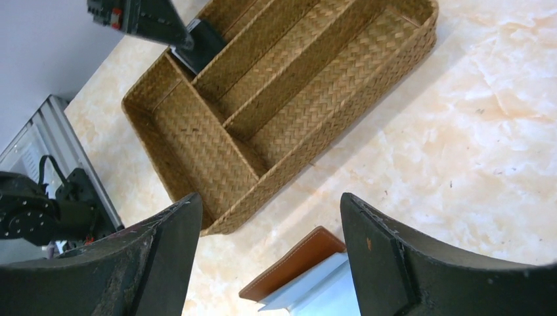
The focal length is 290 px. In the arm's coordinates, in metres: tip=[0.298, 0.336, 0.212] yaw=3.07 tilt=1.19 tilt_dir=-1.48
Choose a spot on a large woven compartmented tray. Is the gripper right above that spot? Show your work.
Large woven compartmented tray: at (234, 124)
Where the gripper would land: (335, 224)
Gap right in the image ≈ -0.104 m
Gap up in the image ≈ 0.115 m
Image right, in the arm's axes = (cos(yaw), sin(yaw)) = (cos(3.07), sin(3.07)) = (-0.997, 0.072)
Image up, in the arm's axes = (-sin(yaw), cos(yaw)) = (-0.072, -0.997)
Move = gap right · image right + gap up · image up = -0.104 · (-0.997, 0.072) + 0.115 · (-0.072, -0.997) = (0.095, -0.122) m
Goal = tip + move = (0.298, 0.336) + (0.095, -0.122) = (0.393, 0.214) m
Length of the move = √(0.095² + (-0.122)²) = 0.155 m
Lined up (within 0.02 m)? 0.155 ≥ 0.02, so no
